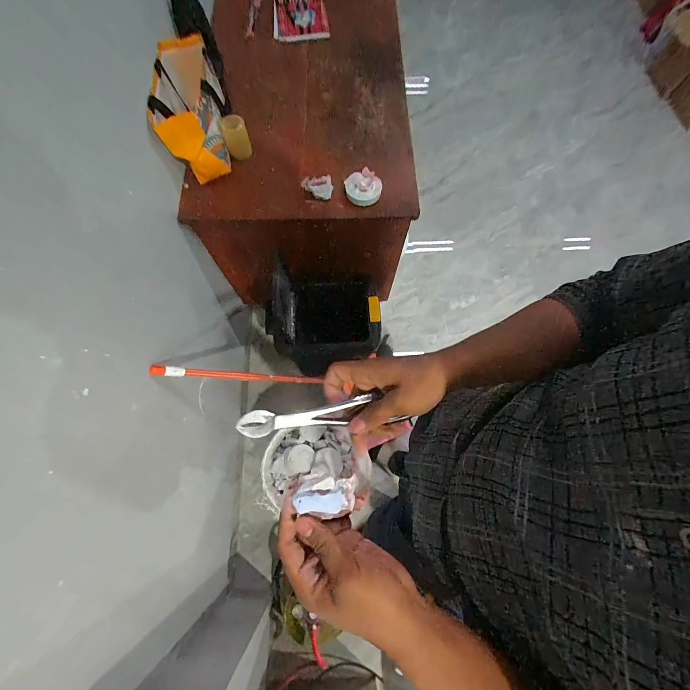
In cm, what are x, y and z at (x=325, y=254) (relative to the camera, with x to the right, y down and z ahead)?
(-6.0, -28.7, 102.3)

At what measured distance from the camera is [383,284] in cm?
110.0

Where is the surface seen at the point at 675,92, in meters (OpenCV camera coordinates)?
(1.666, -1.274, 1.630)

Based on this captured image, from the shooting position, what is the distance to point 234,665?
2.909ft

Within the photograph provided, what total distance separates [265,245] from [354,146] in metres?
0.39

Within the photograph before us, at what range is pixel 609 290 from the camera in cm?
35.0

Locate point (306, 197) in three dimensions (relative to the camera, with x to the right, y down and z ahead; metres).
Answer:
(-0.106, -0.406, 0.894)

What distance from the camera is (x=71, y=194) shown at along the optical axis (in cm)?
69.1

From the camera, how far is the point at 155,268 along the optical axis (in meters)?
0.87

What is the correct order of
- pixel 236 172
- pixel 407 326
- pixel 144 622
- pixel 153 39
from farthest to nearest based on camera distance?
pixel 407 326
pixel 236 172
pixel 153 39
pixel 144 622

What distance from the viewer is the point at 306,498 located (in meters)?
0.30

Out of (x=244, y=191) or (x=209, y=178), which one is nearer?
(x=209, y=178)

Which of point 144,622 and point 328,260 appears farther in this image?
point 328,260

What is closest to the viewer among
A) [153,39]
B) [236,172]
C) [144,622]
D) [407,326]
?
[144,622]

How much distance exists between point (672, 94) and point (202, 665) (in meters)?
3.03

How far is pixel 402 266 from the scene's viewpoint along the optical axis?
4.854ft

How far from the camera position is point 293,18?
3.597 feet

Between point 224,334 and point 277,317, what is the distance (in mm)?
224

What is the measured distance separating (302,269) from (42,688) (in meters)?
1.00

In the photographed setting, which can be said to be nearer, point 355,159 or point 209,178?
point 209,178

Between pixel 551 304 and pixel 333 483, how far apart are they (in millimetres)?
325

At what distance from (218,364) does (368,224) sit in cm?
68.7

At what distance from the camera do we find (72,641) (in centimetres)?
51.1
